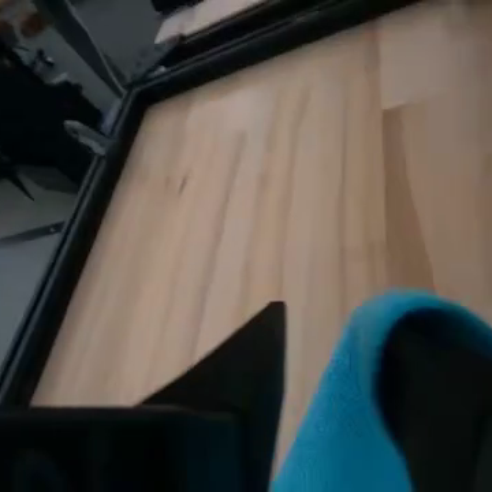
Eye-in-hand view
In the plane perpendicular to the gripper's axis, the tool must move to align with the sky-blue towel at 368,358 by 0.6 cm right and 0.5 cm down.
